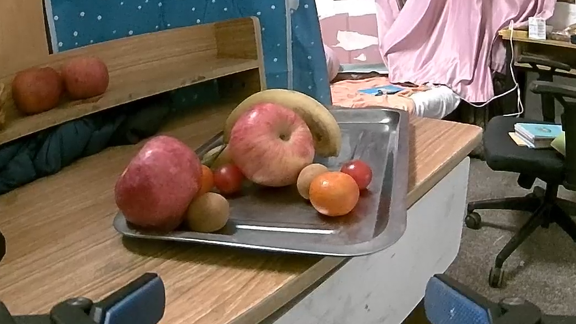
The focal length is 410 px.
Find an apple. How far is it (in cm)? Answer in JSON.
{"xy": [270, 141], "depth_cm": 30.0}
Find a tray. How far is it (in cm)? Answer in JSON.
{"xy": [270, 220], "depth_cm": 28.3}
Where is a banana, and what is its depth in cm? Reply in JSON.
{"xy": [319, 118], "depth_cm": 35.7}
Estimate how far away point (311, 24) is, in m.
0.744
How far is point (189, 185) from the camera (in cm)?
25.7
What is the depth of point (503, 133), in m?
1.302
